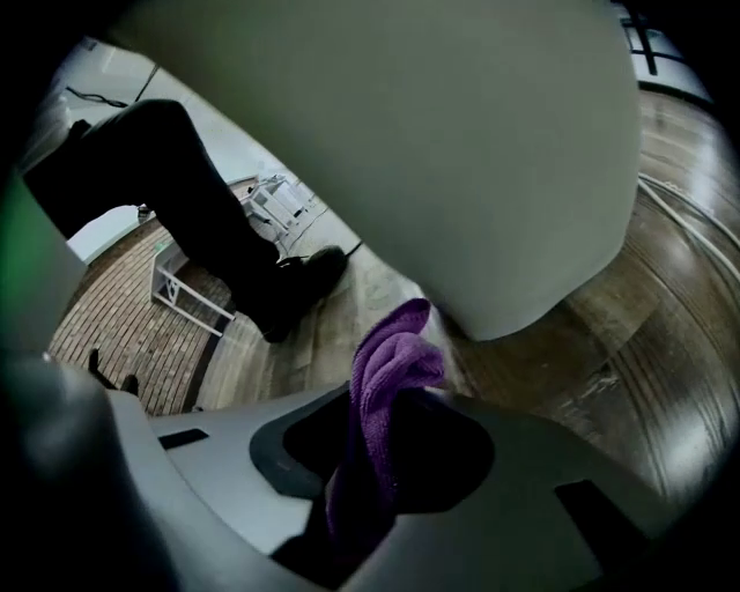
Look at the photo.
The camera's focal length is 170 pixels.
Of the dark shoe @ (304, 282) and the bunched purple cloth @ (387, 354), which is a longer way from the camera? the dark shoe
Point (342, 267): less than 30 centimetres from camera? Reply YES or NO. NO
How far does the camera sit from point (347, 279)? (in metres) Approximately 0.337 metres.
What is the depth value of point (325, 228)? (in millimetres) Approximately 790 millimetres.
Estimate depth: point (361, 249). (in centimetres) Estimated at 38.5 centimetres.
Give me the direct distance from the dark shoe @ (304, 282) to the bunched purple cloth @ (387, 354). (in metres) I'd say 0.311 metres.
